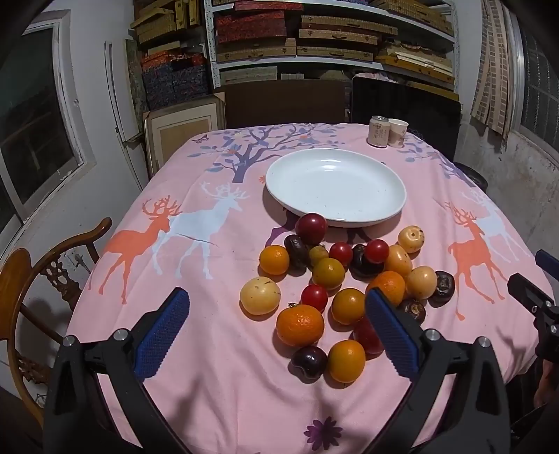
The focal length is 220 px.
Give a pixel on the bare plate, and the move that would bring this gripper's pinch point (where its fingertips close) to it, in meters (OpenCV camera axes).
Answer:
(336, 187), offset (0.115, -0.118, 0.265)

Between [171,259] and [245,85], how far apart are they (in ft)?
4.522

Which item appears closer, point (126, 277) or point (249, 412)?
point (249, 412)

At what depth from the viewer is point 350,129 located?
0.684 metres

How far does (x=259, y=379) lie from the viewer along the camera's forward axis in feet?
0.542

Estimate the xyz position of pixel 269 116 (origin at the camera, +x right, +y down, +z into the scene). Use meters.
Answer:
(-0.048, -0.783, 1.333)

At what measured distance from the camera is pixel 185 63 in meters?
1.218

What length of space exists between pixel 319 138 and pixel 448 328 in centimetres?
59.3

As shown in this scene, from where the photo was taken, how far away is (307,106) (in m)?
1.286

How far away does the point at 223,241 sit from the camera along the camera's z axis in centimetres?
30.8

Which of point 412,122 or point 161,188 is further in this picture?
point 412,122

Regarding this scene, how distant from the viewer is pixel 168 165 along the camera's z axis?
52.6 cm

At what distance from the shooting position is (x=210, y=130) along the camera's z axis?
1.316 meters

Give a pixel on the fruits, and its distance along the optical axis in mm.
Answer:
(349, 307), 194 mm

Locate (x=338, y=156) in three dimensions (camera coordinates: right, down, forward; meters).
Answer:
(0.141, -0.169, 0.456)

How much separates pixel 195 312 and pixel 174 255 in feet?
0.354

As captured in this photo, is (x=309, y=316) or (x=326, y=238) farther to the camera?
(x=326, y=238)

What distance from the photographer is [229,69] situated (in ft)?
3.797

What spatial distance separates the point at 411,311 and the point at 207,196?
371 millimetres
